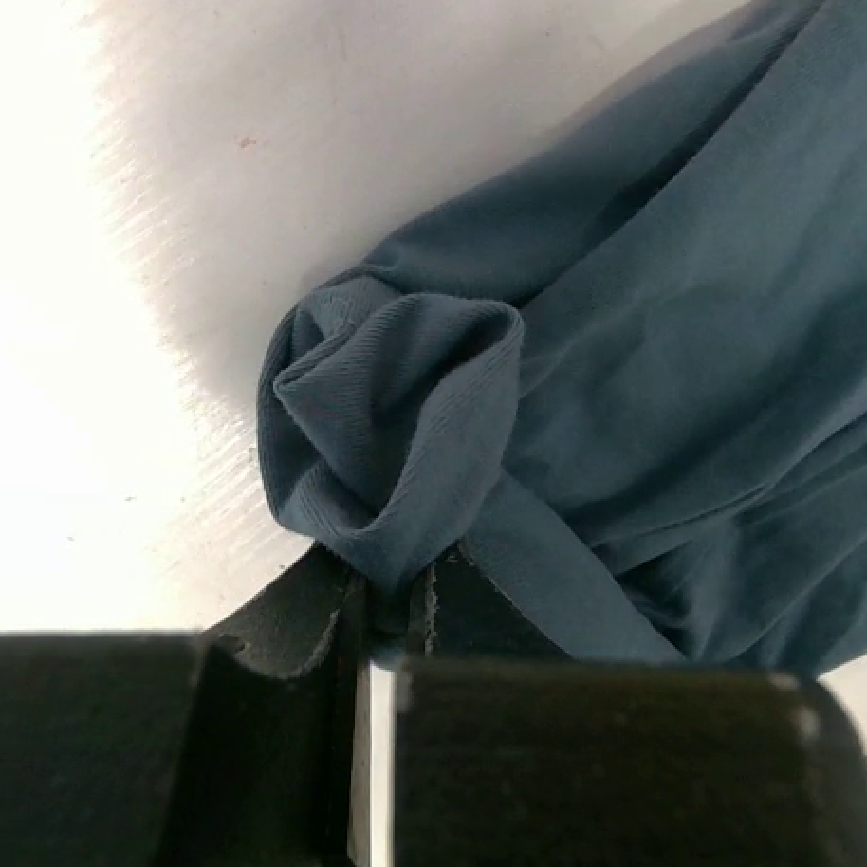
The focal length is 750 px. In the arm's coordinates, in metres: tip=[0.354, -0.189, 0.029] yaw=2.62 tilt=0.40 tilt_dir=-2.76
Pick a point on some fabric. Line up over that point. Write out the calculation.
Fabric: at (708, 370)
Where the gripper would land: (389, 454)
Error right in the image ≈ 0.070 m
Error up in the image ≈ 0.016 m
Image right, in the arm's axes = (cos(yaw), sin(yaw)) = (cos(2.62), sin(2.62)) = (-0.867, 0.498)
Image up, in the arm's axes = (-sin(yaw), cos(yaw)) = (-0.498, -0.867)
Move = error right × image right + error up × image up = 0.070 × (-0.867, 0.498) + 0.016 × (-0.498, -0.867) = (-0.069, 0.021) m
Goal = tip + move = (0.354, -0.189) + (-0.069, 0.021) = (0.285, -0.168) m
Distance to move = √((-0.069)² + 0.021²) = 0.072 m
Lined up to begin with (within 0.02 m)? 0.072 ≥ 0.02, so no
